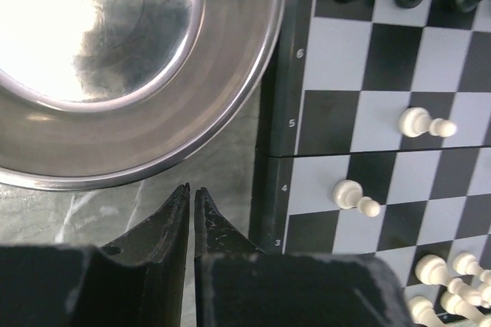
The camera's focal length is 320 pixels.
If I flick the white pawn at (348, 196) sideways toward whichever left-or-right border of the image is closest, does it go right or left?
right
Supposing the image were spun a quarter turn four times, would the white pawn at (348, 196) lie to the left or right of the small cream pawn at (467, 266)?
left
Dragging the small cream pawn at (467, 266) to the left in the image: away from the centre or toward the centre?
toward the centre
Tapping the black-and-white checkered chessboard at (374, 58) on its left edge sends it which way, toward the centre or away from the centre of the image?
away from the centre
